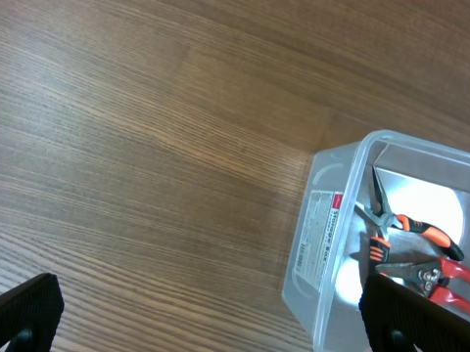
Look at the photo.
The remaining forward travel before the fingers are even with the orange-and-black long-nose pliers at pixel (384, 218) is 20.8 centimetres.
The distance separating the container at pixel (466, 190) from the fingertips is 39.9 centimetres.
The white label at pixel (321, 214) lies to the gripper's right.
